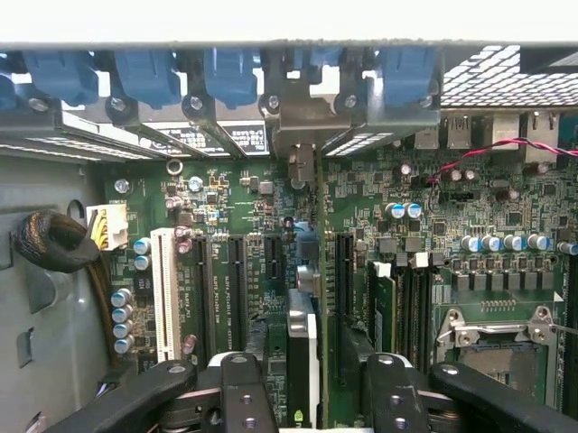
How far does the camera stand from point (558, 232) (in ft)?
0.694

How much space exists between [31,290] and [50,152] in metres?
0.060

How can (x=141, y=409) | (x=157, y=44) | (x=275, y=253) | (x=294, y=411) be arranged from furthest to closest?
1. (x=275, y=253)
2. (x=294, y=411)
3. (x=141, y=409)
4. (x=157, y=44)

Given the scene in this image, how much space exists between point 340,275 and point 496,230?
0.098 m

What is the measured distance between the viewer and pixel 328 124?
0.317 ft

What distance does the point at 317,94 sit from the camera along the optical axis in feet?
0.310

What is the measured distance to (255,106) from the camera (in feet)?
0.307

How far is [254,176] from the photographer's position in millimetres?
204

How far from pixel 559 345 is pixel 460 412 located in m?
0.183

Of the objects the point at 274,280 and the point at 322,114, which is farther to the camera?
the point at 274,280

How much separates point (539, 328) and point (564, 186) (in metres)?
0.087

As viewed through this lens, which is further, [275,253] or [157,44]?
[275,253]

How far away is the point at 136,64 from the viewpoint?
77 millimetres

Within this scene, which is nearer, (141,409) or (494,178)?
(141,409)

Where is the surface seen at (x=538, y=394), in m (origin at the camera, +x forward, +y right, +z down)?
(0.220, 0.157, 0.109)

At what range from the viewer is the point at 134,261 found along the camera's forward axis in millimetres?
204

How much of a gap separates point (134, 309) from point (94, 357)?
3.2 cm

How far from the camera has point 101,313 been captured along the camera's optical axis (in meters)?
0.203

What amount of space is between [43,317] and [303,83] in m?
0.155

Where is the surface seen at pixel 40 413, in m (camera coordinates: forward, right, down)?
(0.156, -0.110, 0.085)

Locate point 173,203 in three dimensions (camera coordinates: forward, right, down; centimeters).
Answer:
(19.3, -6.2, -0.9)

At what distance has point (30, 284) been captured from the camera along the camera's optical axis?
15.0 cm

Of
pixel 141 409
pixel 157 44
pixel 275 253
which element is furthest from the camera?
pixel 275 253
